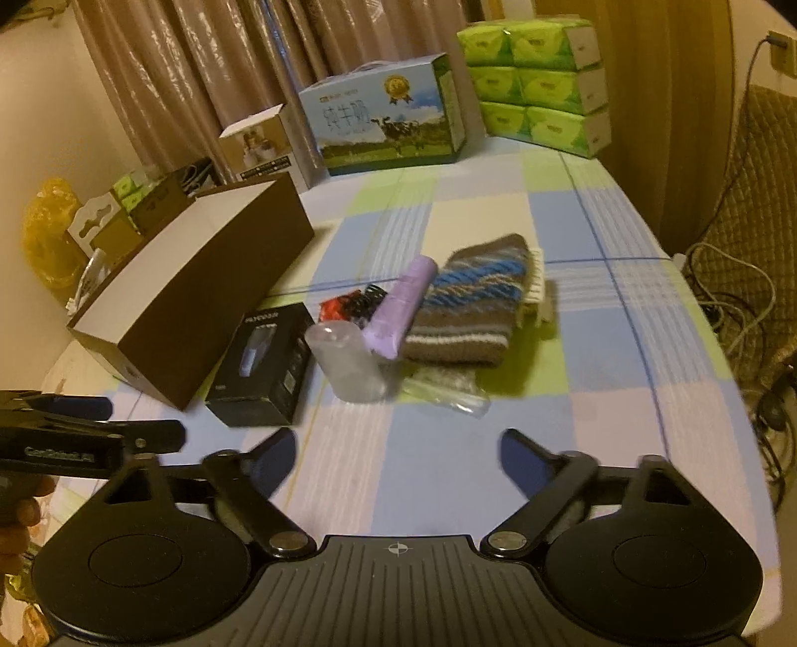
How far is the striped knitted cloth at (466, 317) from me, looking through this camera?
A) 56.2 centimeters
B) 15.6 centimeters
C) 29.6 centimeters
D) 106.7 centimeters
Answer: C)
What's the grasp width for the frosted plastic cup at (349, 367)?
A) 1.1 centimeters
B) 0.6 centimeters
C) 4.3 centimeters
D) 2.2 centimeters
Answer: C)
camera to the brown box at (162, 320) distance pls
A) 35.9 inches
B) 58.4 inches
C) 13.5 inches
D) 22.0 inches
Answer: C)
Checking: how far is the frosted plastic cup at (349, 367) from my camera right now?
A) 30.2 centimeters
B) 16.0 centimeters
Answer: A)
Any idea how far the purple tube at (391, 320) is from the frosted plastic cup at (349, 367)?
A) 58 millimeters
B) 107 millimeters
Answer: A)
